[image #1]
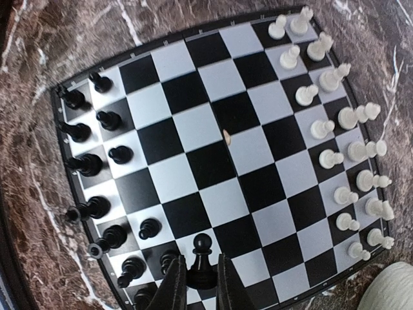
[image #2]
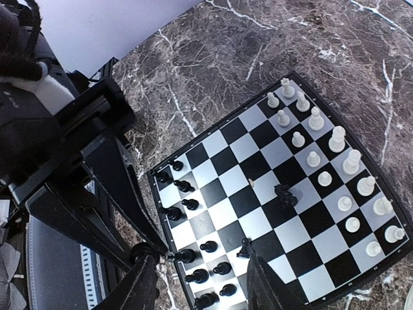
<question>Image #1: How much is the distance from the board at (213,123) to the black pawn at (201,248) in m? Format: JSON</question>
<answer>{"estimate_m": 0.108}</answer>
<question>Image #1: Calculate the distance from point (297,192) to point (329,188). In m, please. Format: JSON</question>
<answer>{"estimate_m": 0.031}</answer>
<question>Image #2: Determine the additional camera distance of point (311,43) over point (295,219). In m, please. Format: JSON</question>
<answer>{"estimate_m": 0.084}</answer>
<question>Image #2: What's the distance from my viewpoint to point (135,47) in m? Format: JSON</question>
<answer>{"estimate_m": 0.656}</answer>
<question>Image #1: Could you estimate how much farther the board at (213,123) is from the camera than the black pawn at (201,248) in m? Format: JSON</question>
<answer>{"estimate_m": 0.086}</answer>
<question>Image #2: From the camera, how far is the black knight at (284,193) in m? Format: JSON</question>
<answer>{"estimate_m": 0.229}</answer>
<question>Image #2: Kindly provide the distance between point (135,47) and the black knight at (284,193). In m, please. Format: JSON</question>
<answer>{"estimate_m": 0.662}</answer>
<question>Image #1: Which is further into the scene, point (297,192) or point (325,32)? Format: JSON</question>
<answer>{"estimate": "point (325,32)"}</answer>
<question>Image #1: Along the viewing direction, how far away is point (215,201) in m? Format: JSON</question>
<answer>{"estimate_m": 0.170}</answer>
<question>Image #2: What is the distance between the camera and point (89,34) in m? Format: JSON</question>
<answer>{"estimate_m": 0.561}</answer>
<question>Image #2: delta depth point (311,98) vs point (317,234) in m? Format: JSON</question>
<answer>{"estimate_m": 0.056}</answer>
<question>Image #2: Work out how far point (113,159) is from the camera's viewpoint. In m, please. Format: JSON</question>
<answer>{"estimate_m": 0.110}</answer>
